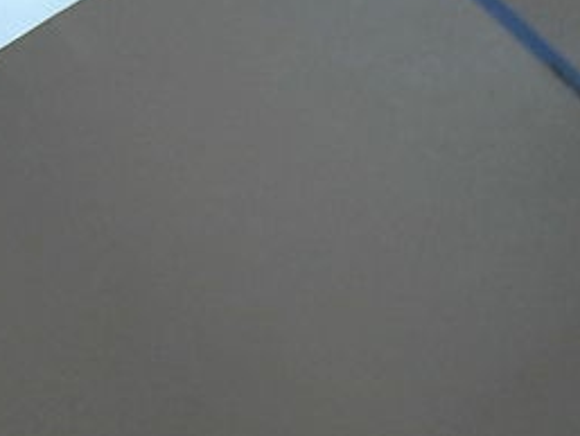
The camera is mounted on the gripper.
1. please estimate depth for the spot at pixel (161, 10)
Roughly 24.4 in from the viewpoint.
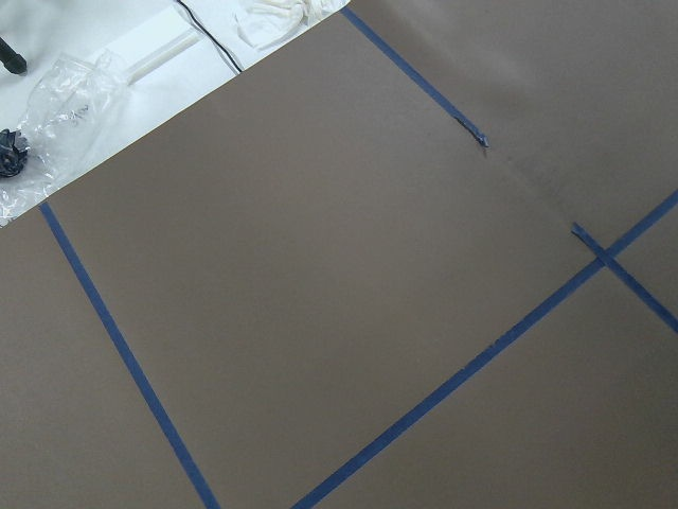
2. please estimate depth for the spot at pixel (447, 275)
Roughly 18.1 in from the viewpoint.
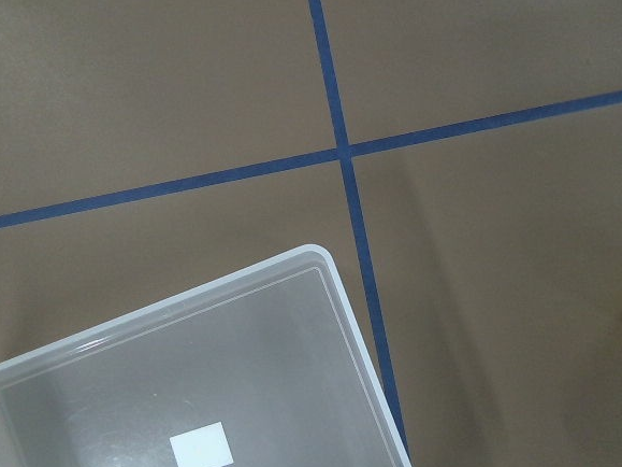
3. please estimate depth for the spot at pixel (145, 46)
Roughly 16.3 in from the viewpoint.
